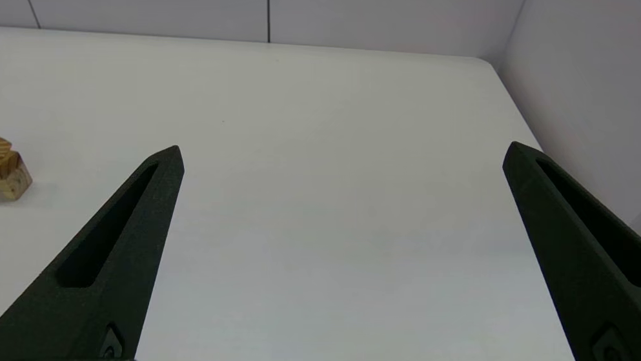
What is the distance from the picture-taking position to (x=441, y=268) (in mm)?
381

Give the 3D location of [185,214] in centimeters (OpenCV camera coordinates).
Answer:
(-13.4, 3.4, 40.7)

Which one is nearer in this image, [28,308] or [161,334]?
[28,308]

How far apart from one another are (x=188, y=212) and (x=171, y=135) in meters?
0.139

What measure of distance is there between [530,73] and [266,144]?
428mm

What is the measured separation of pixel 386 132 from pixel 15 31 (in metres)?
0.669

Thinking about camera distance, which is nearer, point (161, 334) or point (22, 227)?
point (161, 334)

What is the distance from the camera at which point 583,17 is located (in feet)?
1.742

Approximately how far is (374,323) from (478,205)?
0.190 meters

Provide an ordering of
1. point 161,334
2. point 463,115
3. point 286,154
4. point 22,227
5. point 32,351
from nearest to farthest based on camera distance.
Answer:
1. point 32,351
2. point 161,334
3. point 22,227
4. point 286,154
5. point 463,115

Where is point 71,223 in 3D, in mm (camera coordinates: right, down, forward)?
(-239, 41, 388)

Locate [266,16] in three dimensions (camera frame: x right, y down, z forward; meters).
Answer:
(-0.090, -0.274, 0.690)

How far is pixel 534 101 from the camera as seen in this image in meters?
0.628

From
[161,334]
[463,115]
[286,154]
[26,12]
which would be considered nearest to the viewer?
[161,334]

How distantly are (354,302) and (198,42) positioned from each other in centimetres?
54.8

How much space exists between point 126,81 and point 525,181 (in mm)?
604

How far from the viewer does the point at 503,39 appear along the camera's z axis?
71.7cm

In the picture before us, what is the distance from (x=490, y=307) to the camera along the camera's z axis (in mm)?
354

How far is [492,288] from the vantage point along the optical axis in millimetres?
369

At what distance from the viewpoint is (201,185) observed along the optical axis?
44.1 cm

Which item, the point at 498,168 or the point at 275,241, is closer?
the point at 275,241

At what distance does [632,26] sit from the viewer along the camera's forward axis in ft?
1.480

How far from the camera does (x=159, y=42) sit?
69.6 cm
